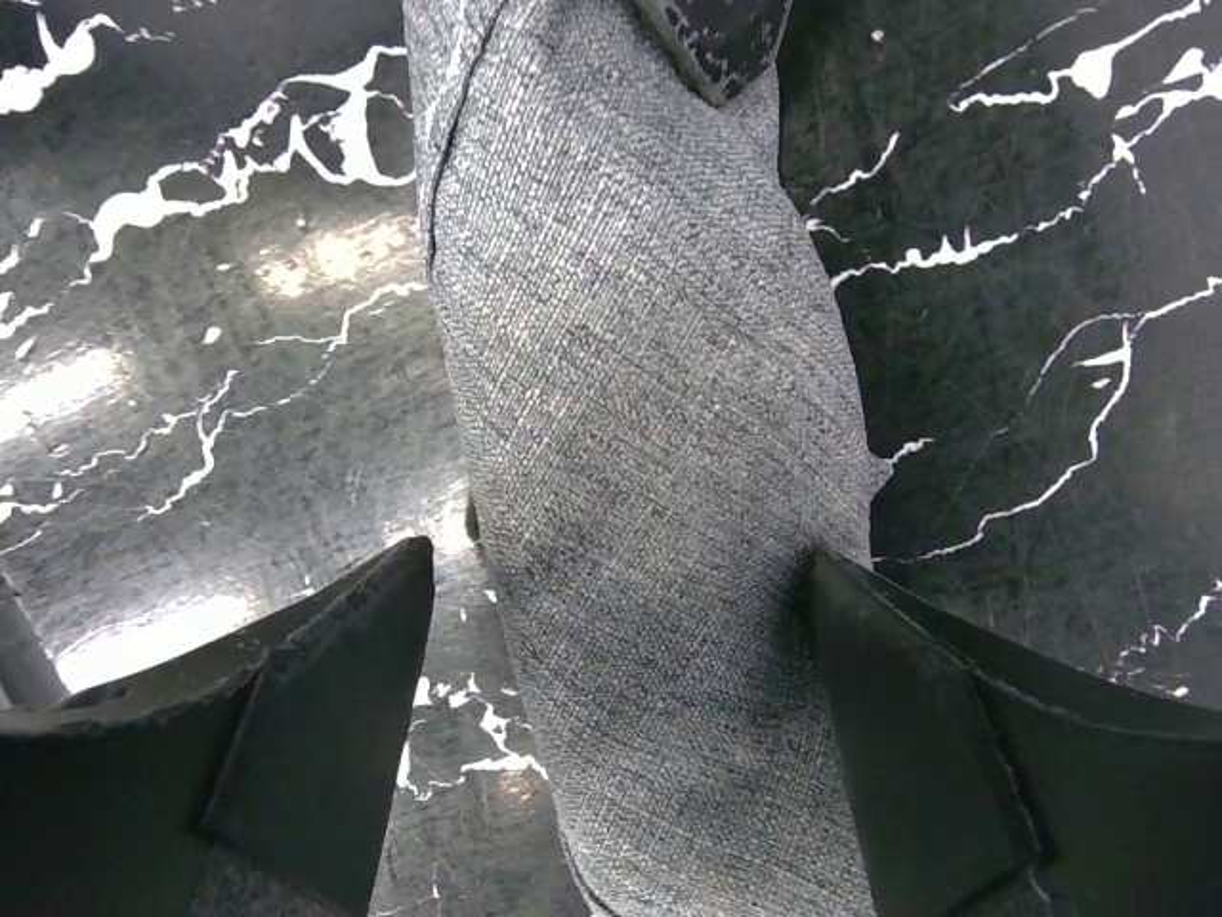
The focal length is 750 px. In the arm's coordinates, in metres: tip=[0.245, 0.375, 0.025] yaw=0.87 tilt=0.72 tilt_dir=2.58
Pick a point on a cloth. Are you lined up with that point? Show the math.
Cloth: at (646, 348)
Spot straight below the gripper: (609, 564)
Gap right in the picture ≈ 0.009 m
Gap up in the picture ≈ 0.043 m
Picture right, in the arm's axes = (cos(yaw), sin(yaw)) = (cos(0.87), sin(0.87)) = (0.645, 0.764)
Picture up, in the arm's axes = (-sin(yaw), cos(yaw)) = (-0.764, 0.645)
Move = gap right × picture right + gap up × picture up = 0.009 × (0.645, 0.764) + 0.043 × (-0.764, 0.645) = (-0.027, 0.035) m
New position = tip + move = (0.245, 0.375) + (-0.027, 0.035) = (0.218, 0.410) m
Length of the move = √((-0.027)² + 0.035²) = 0.044 m
Lined up (within 0.02 m)? 0.044 ≥ 0.02, so no
